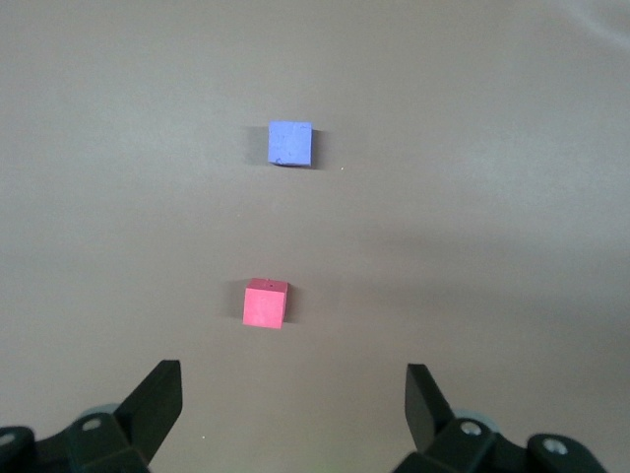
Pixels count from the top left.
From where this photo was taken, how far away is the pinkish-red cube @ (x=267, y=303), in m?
0.586 m.
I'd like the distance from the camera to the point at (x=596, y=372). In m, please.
0.664 m.
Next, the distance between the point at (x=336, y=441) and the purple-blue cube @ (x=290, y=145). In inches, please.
20.5 in.
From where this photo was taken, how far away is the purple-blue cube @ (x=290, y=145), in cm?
54.8 cm.
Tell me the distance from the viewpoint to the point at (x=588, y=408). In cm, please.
67.4 cm.
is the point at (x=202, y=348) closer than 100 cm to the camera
Yes.
